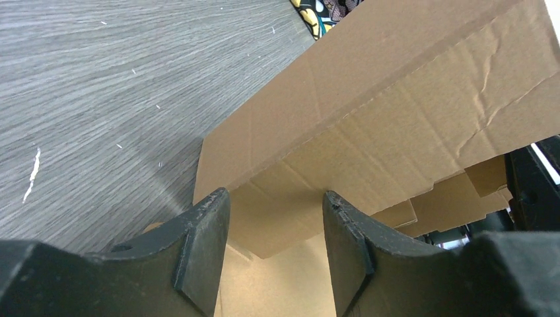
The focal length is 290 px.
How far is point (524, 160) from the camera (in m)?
0.182
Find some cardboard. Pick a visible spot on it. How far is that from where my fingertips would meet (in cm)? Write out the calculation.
Where the fingertips would meet: pixel (275, 194), depth ≈ 14.9 cm
Cardboard: pixel (420, 92), depth ≈ 10.8 cm
Ahead = object depth - fingertip depth = 10.8 - 14.9 = -4.1 cm
Right of the fingertips ≈ 5.6 cm
Down from the fingertips ≈ -4.4 cm
Straight-line distance = √(ahead² + right² + down²) = √((-4.1)² + 5.6² + (-4.4)²) = 8.2 cm
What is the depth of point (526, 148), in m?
0.184
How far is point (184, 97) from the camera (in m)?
0.212
